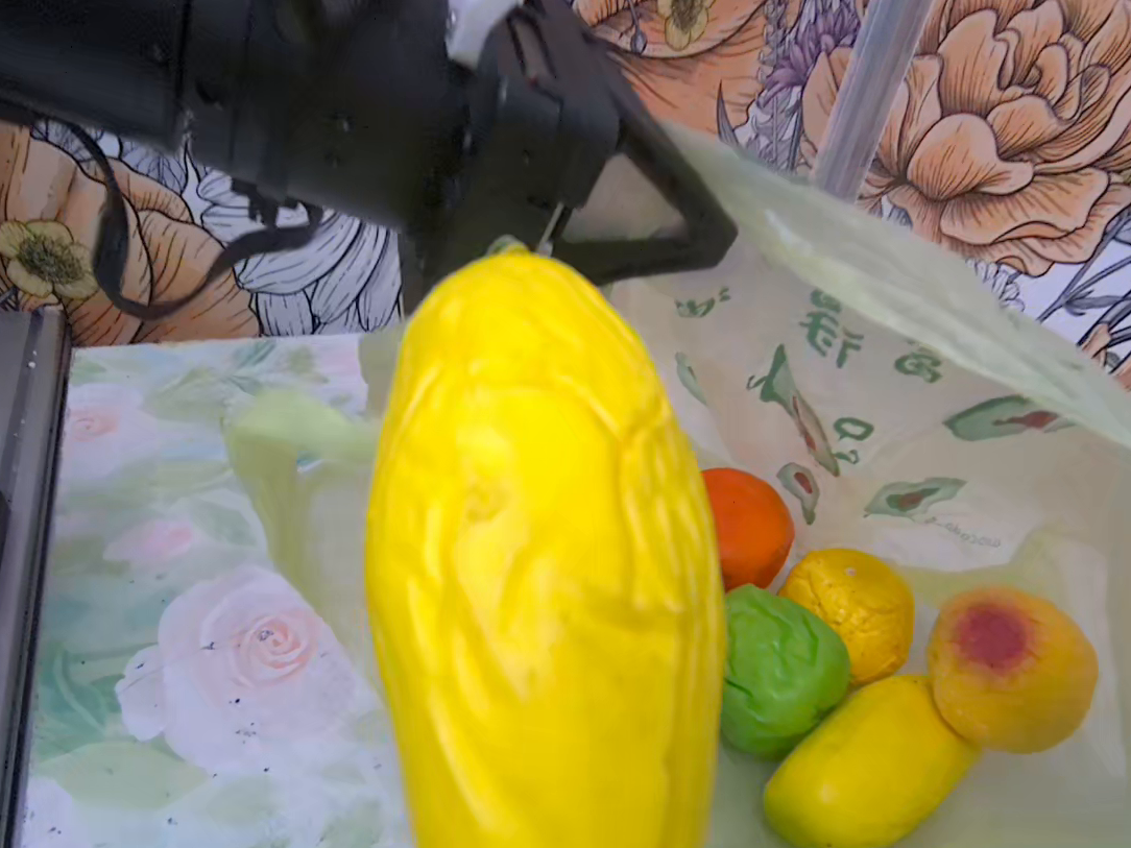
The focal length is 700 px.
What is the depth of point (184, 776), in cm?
29.7
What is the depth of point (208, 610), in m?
0.360
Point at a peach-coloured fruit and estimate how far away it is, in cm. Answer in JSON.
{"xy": [1015, 664], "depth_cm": 30.9}
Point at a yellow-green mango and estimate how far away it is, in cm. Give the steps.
Pixel: (869, 770)
Edge pixels: (795, 846), (936, 711)
Size in pixels = sqrt((936 - 795)^2 + (846 - 711)^2) = 195 px
Physical size ≈ 9.0 cm
Distance = focal length * physical size / size in pixels = 700 * 9.0 / 195 = 32.3 cm
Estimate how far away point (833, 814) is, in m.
0.298
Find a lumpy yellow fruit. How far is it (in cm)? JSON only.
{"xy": [850, 609], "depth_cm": 36.2}
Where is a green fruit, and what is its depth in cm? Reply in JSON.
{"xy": [781, 669], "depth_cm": 32.7}
